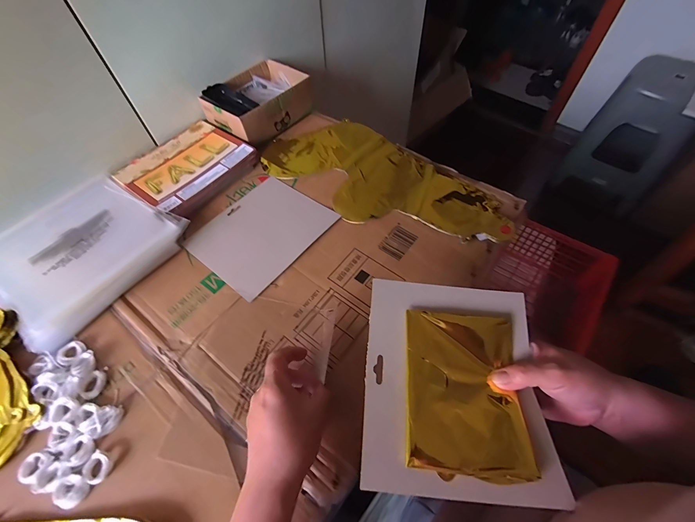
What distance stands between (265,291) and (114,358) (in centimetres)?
20.1

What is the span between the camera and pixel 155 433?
13.70 inches

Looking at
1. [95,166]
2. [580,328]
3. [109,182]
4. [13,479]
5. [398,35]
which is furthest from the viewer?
[398,35]

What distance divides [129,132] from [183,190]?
0.866ft

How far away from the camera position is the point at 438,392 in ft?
0.96

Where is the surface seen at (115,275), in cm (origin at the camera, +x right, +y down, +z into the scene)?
(-32.2, 2.0, 43.7)

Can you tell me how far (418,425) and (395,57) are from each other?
51.38 inches

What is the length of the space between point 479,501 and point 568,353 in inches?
6.46

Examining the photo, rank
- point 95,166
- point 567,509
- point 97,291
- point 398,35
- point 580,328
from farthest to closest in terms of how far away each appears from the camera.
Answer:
point 398,35, point 580,328, point 95,166, point 97,291, point 567,509

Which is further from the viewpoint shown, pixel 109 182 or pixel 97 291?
pixel 109 182

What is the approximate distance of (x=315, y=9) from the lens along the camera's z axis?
722 millimetres

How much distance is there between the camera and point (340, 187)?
53.6 cm

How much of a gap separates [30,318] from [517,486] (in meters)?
0.57

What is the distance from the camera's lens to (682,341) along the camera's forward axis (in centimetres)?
78.9

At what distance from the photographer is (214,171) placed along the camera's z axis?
54.3cm

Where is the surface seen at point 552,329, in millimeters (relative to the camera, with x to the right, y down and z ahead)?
(540, 181, 830)

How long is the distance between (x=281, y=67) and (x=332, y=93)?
0.71 m

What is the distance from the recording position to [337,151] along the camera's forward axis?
1.954 ft

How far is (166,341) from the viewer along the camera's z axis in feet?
1.33

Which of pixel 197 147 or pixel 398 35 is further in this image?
pixel 398 35

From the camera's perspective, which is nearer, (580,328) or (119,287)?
(119,287)

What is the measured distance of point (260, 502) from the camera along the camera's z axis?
24.5 cm

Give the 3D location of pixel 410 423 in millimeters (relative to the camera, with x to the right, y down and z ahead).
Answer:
(56, 143, 279)
